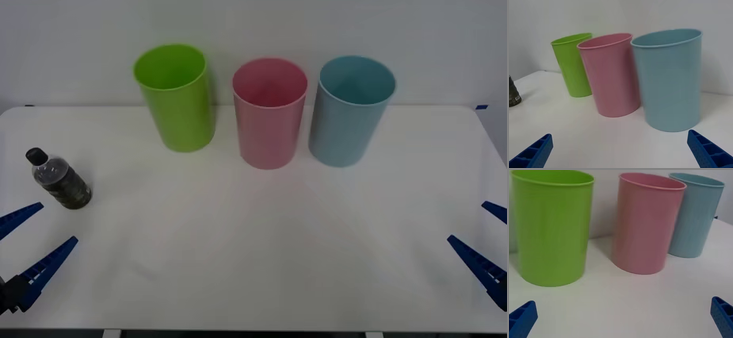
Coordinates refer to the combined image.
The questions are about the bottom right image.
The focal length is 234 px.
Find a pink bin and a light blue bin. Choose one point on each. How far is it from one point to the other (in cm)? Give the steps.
Pink bin: at (644, 224), depth ≈ 53.1 cm
Light blue bin: at (693, 218), depth ≈ 64.4 cm
Difference in the image plane ≈ 14.7 cm
Depth difference = 64.4 - 53.1 = 11.3 cm
Total distance = sqrt(difference in the image plane^2 + depth difference^2) = sqrt(14.7^2 + 11.3^2) = 18.5 cm
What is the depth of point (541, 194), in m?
0.406
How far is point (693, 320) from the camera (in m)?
0.452
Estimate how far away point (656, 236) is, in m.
0.547
